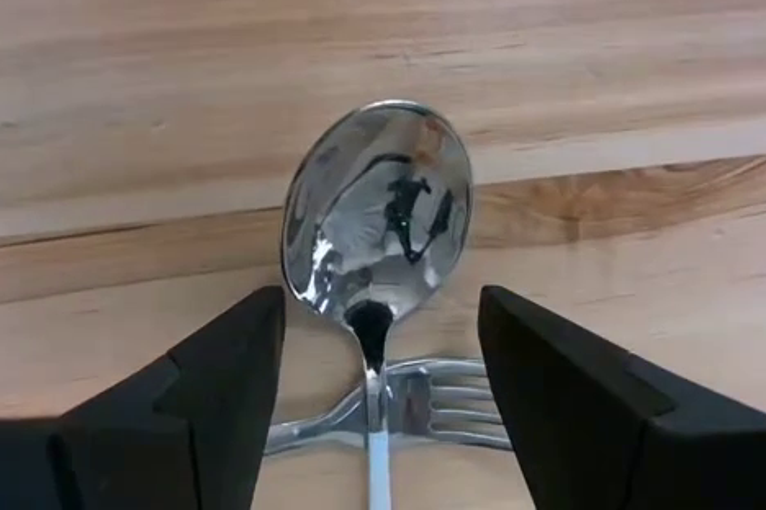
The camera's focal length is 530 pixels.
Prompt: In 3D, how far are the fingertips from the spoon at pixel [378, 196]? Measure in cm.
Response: ~2.5 centimeters

